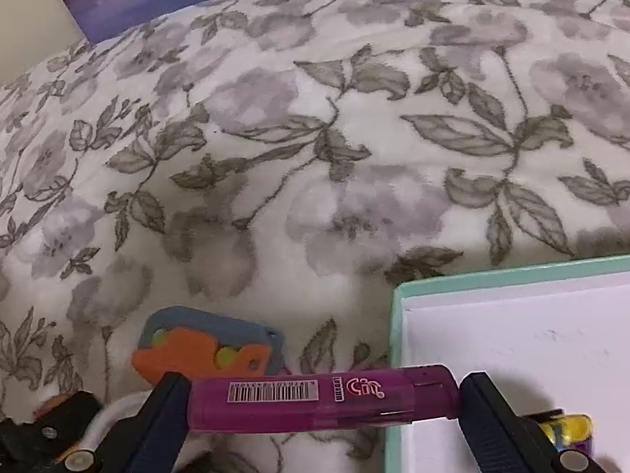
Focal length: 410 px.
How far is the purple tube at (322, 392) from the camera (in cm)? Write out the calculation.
Physical size ≈ 1.6 cm
Edge pixels: (321, 373), (324, 429)
Apparent size = √((324 − 321)² + (429 − 373)²) = 56 px
Distance from the camera = focal length × physical size / apparent size = 410 × 1.6 / 56 = 11.7 cm
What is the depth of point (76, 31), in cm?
37.9
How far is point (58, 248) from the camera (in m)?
0.250
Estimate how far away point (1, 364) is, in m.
0.229
